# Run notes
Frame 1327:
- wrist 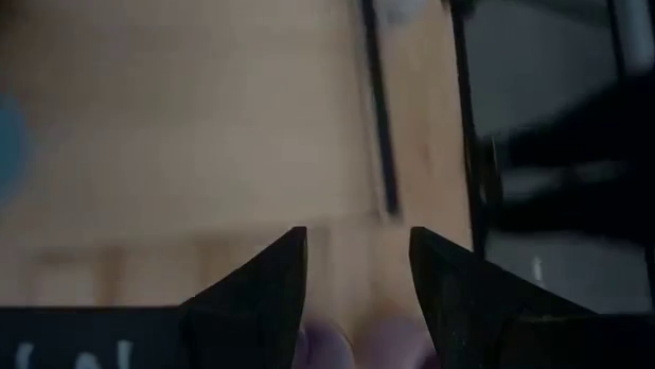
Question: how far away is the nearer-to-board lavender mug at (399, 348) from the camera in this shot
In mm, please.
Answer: approx. 313 millimetres

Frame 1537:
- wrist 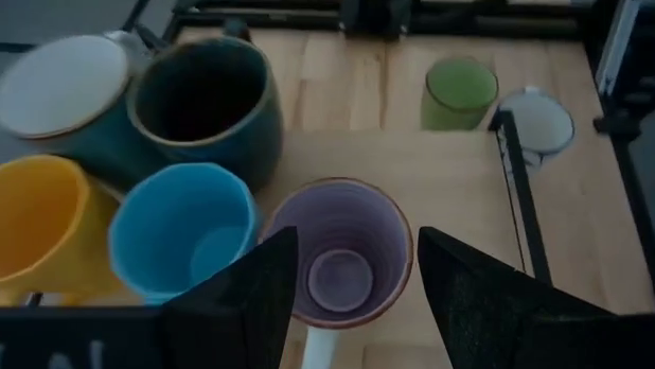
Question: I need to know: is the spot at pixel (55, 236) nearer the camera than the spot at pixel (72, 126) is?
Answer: no

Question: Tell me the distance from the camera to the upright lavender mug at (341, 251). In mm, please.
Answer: approx. 256 millimetres

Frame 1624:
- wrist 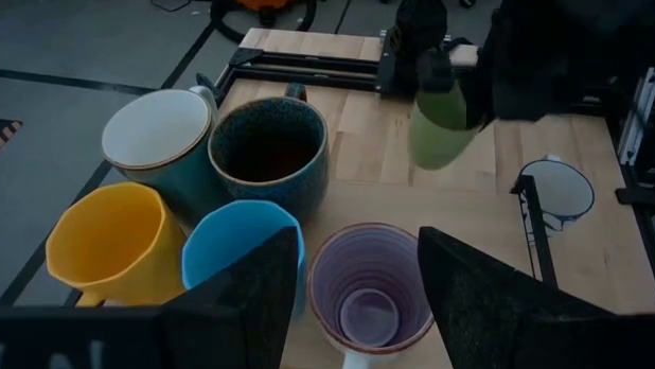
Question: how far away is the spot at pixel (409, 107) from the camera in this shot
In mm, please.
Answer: approx. 666 millimetres

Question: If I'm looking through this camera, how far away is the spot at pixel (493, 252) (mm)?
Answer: approx. 334 millimetres

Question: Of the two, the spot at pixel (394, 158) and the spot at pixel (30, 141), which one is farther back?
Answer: the spot at pixel (30, 141)

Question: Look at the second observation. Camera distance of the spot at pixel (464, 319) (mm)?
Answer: approx. 77 millimetres

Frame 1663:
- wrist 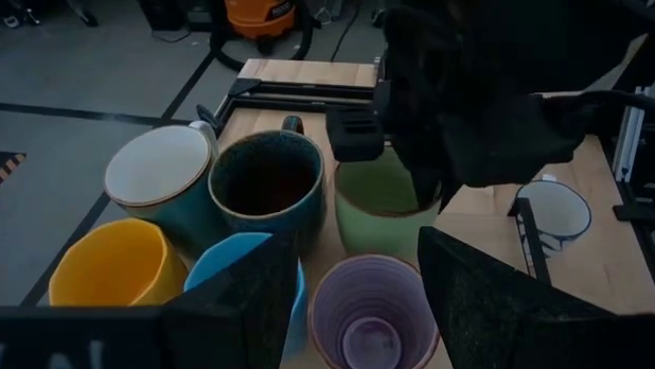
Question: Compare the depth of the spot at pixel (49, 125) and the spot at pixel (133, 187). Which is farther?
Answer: the spot at pixel (49, 125)

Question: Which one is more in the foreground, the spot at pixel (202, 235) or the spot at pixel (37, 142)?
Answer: the spot at pixel (202, 235)

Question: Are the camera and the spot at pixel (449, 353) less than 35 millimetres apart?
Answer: no

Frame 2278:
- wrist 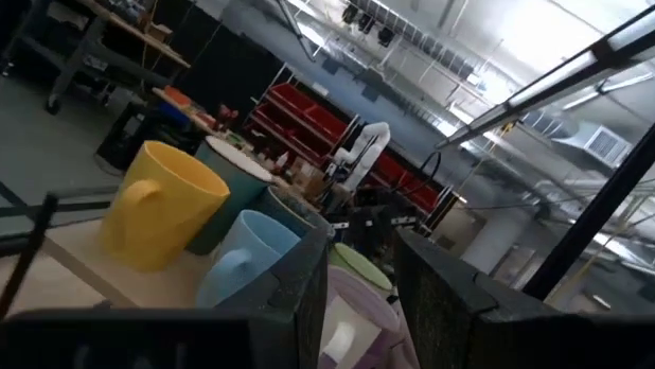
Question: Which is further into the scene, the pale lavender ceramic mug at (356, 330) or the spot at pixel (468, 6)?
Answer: the spot at pixel (468, 6)

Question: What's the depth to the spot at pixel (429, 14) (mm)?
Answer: approx. 3773 millimetres

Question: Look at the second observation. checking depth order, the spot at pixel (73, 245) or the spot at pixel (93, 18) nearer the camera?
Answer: the spot at pixel (73, 245)

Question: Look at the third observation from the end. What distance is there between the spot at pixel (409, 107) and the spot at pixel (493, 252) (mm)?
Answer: approx. 397 millimetres

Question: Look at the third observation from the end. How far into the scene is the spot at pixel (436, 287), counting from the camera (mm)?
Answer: approx. 92 millimetres

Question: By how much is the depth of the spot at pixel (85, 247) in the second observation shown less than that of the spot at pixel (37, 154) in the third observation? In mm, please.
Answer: 1651 millimetres

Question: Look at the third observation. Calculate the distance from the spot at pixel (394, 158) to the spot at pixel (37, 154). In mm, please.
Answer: approx. 2127 millimetres

